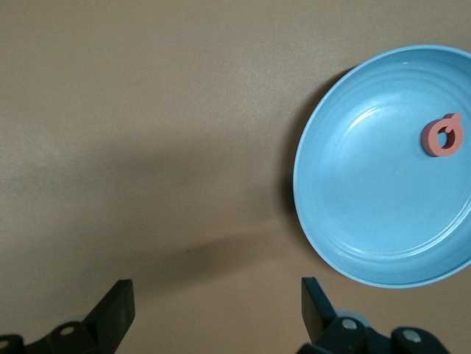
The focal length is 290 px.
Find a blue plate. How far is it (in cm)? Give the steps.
Pixel: (383, 206)
Edges: (382, 54), (382, 286)
Size in the image = 286 - 54 = 232 px
True size ≈ 18.9 cm
Depth = focal length · true size / size in the image = 290 · 18.9 / 232 = 23.6 cm
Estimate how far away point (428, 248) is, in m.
0.26
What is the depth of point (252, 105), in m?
0.23
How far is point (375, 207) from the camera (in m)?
0.25
